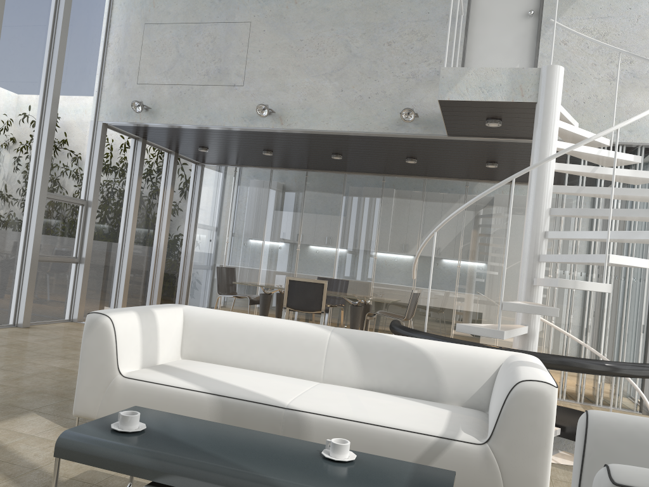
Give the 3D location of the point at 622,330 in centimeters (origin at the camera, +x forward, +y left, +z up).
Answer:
(567, -300, -88)

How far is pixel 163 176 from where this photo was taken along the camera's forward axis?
30.3ft

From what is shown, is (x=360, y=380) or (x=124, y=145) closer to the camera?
(x=360, y=380)

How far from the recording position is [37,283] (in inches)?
270

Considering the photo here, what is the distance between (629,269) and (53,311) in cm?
673

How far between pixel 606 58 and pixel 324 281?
158 inches

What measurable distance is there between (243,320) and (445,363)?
1360 millimetres

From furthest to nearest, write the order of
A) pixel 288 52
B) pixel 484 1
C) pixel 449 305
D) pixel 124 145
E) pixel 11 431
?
1. pixel 449 305
2. pixel 124 145
3. pixel 288 52
4. pixel 484 1
5. pixel 11 431

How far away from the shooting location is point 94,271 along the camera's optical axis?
7.84 meters

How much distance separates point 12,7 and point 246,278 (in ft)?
17.3

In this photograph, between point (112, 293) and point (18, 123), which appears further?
point (112, 293)

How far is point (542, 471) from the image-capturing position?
2542 mm

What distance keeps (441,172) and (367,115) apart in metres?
2.34

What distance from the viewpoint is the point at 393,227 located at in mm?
9123

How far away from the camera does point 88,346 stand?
10.6ft

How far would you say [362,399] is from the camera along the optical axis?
315cm

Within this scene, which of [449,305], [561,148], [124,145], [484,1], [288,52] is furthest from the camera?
[449,305]

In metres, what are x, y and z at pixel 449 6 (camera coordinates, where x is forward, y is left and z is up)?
(6.34, -1.41, 2.68)

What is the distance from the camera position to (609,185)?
6013mm

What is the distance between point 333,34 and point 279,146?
70.8 inches

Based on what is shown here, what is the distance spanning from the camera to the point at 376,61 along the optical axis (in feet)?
21.4

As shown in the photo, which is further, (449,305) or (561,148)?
(449,305)

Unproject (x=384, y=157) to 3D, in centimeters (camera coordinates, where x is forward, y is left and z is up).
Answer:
(783, -83, 120)
